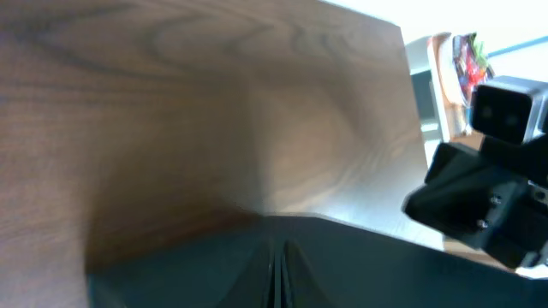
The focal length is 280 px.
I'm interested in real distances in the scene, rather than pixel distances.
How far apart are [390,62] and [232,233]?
2.150 ft

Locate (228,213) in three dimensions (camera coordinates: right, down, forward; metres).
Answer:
(-0.057, 0.069, 0.328)

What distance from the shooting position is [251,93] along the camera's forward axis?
37.4 cm

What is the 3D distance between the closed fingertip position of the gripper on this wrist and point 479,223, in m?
0.197

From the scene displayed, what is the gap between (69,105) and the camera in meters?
0.228

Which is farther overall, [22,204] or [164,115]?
[164,115]

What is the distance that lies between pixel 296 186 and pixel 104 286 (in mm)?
273

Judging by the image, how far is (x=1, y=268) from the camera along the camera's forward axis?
0.191 m

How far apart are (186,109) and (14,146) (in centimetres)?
14.5

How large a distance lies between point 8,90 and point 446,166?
354 mm

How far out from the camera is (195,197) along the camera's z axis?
301 millimetres

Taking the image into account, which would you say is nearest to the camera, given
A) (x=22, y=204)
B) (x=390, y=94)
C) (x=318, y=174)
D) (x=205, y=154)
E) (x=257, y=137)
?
(x=22, y=204)

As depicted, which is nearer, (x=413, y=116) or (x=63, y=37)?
(x=63, y=37)

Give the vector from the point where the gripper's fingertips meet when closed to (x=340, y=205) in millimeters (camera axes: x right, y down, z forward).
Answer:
(115, 58, 403)

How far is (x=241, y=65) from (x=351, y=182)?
0.305 meters

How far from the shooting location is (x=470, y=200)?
205 millimetres

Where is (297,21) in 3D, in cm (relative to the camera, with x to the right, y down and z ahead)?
(3.5, -22.4, 46.6)

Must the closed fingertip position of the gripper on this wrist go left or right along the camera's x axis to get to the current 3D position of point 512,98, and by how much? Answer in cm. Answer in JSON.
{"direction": "right", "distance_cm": 16.8}

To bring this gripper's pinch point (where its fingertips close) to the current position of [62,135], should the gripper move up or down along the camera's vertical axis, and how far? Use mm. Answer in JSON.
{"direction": "up", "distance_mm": 49}

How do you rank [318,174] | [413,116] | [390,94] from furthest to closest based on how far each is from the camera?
1. [413,116]
2. [390,94]
3. [318,174]

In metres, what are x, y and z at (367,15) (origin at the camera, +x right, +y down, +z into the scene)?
(0.221, -0.337, 0.669)

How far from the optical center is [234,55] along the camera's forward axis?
1.183ft

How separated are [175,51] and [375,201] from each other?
1.587ft

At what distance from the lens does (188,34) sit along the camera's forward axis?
0.316m

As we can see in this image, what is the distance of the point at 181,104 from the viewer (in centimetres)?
30.0

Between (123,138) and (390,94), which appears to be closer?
(123,138)

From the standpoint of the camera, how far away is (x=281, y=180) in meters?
0.398
